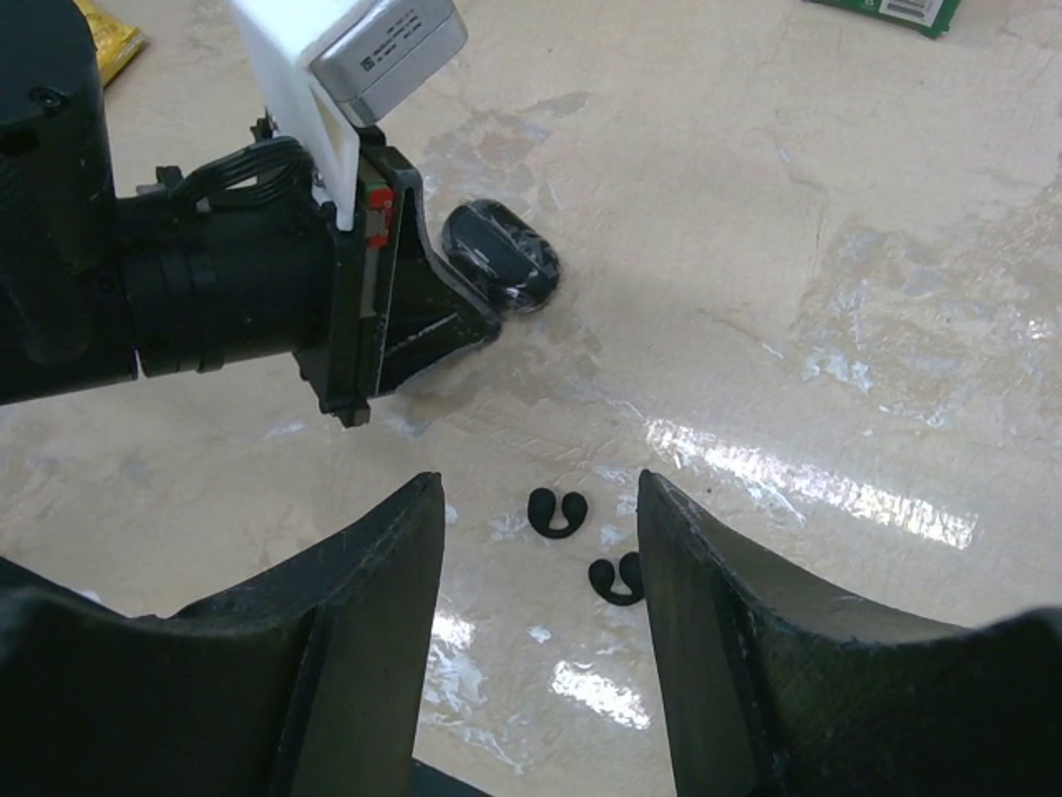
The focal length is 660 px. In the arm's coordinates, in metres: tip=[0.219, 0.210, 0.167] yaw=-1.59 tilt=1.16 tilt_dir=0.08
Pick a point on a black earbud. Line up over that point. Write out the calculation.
Black earbud: at (543, 502)
Going straight down, the gripper lands at: (618, 538)
Error right in the picture ≈ -0.032 m
Error up in the picture ≈ 0.016 m
Picture right, in the arm's axes = (cos(yaw), sin(yaw)) = (cos(-1.59), sin(-1.59)) = (-0.019, -1.000)
Picture up, in the arm's axes = (-sin(yaw), cos(yaw)) = (1.000, -0.019)
Move = error right × picture right + error up × picture up = -0.032 × (-0.019, -1.000) + 0.016 × (1.000, -0.019) = (0.017, 0.032) m
Goal = tip + move = (0.219, 0.210) + (0.017, 0.032) = (0.236, 0.242) m
Length of the move = √(0.017² + 0.032²) = 0.036 m
Lined up before the move (within 0.02 m)? 0.036 ≥ 0.02, so no
